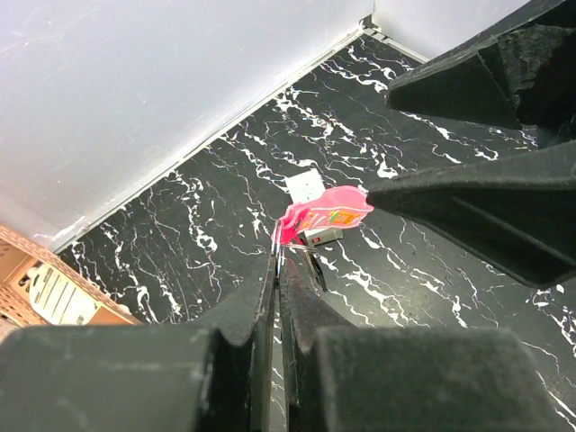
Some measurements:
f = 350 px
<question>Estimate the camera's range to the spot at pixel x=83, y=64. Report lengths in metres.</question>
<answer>approximately 0.501 m</answer>
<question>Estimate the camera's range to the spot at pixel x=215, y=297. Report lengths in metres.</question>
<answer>approximately 0.528 m</answer>
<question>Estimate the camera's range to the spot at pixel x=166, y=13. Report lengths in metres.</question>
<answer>approximately 0.526 m</answer>
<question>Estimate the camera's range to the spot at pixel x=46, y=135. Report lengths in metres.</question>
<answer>approximately 0.527 m</answer>
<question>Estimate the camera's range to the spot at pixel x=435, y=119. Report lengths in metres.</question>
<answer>approximately 0.611 m</answer>
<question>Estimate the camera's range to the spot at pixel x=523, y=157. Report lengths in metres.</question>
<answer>approximately 0.114 m</answer>
